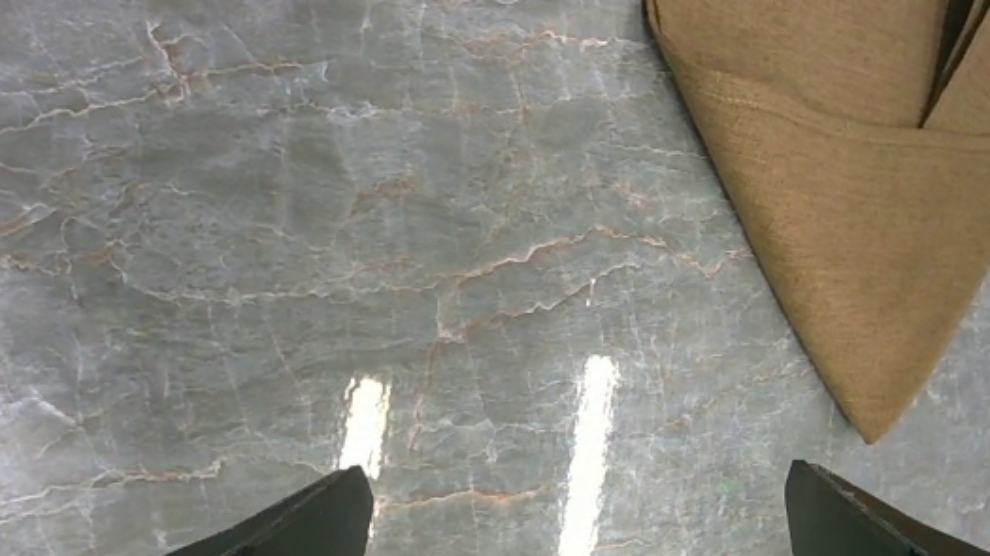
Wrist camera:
(1) On which side, left or right, of the fingers is the brown cloth at (843, 66)?
1) left 2) right
Solution: 2
(2) What's the remaining forward stroke to the brown cloth at (843, 66)?
1) 0.180 m 2) 0.290 m 3) 0.469 m 4) 0.758 m
Solution: 2
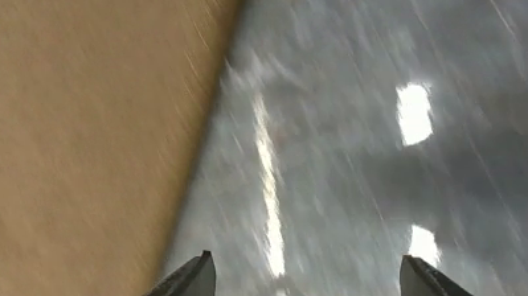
(3) On which side, left or right, of the fingers is the brown cloth at (65, 9)?
1) left 2) right
Solution: 1
(4) What's the remaining forward stroke to the brown cloth at (65, 9)?
1) 0.249 m 2) 0.120 m 3) 0.516 m 4) 1.068 m
Solution: 2
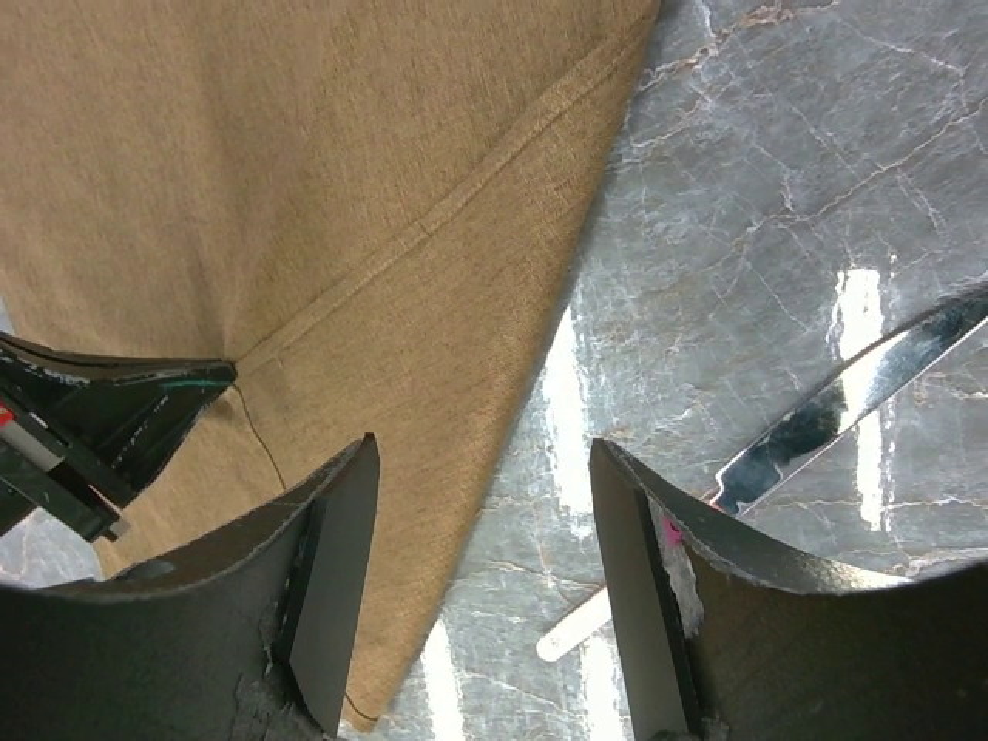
(5) On which side, left or right, of the fingers is the brown cloth at (331, 196)?
1) left 2) right
Solution: 1
(6) What's the remaining forward stroke to the brown cloth at (331, 196)?
1) 0.494 m 2) 0.091 m 3) 0.160 m 4) 0.281 m
Solution: 3
